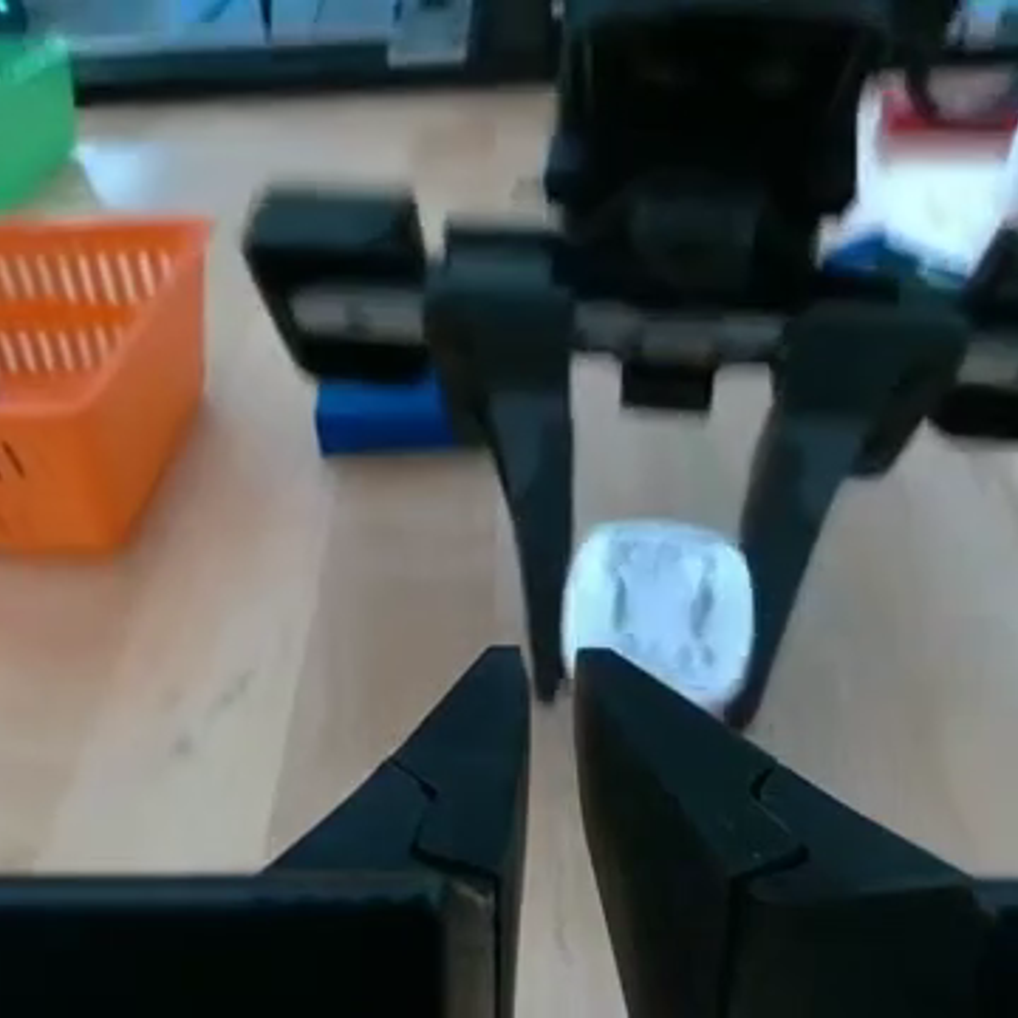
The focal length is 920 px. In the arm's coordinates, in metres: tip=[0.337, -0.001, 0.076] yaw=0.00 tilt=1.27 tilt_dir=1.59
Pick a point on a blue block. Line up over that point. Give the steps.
Blue block: at (374, 419)
Where the gripper would land: (541, 998)
Error right in the image ≈ -0.040 m
Error up in the image ≈ 0.161 m
Image right, in the arm's axes = (cos(yaw), sin(yaw)) = (cos(0.00), sin(0.00)) = (1.000, 0.000)
Image up, in the arm's axes = (-sin(yaw), cos(yaw)) = (0.000, 1.000)
Move = error right * image right + error up * image up = -0.040 * (1.000, 0.000) + 0.161 * (0.000, 1.000) = (-0.040, 0.161) m
New position = tip + move = (0.337, -0.001) + (-0.040, 0.161) = (0.297, 0.160) m
Length of the move = sqrt((-0.040)^2 + 0.161^2) = 0.166 m
Lined up before the move (within 0.02 m)? 0.166 >= 0.02, so no
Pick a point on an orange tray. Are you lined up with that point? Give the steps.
Orange tray: at (60, 301)
Where the gripper would land: (541, 998)
Error right in the image ≈ -0.147 m
Error up in the image ≈ 0.210 m
Image right, in the arm's axes = (cos(yaw), sin(yaw)) = (cos(0.00), sin(0.00)) = (1.000, 0.000)
Image up, in the arm's axes = (-sin(yaw), cos(yaw)) = (0.000, 1.000)
Move = error right * image right + error up * image up = -0.147 * (1.000, 0.000) + 0.210 * (0.000, 1.000) = (-0.147, 0.210) m
New position = tip + move = (0.337, -0.001) + (-0.147, 0.210) = (0.190, 0.209) m
Length of the move = sqrt((-0.147)^2 + 0.210^2) = 0.256 m
Lined up (within 0.02 m)? 0.256 >= 0.02, so no
